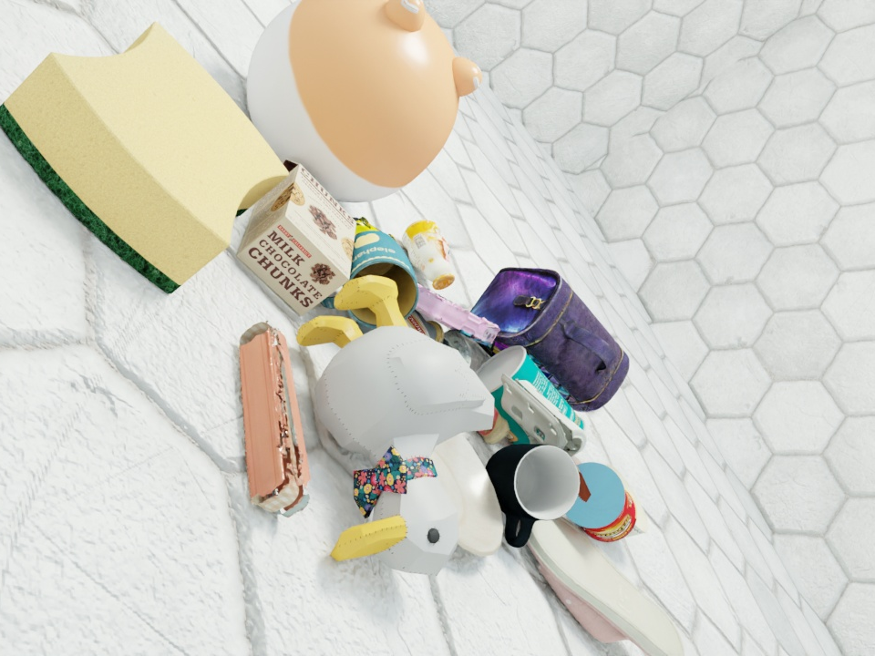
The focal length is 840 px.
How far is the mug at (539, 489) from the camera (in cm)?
98.1
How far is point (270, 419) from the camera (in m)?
0.668
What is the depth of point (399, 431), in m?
0.703
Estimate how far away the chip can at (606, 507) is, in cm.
112.4
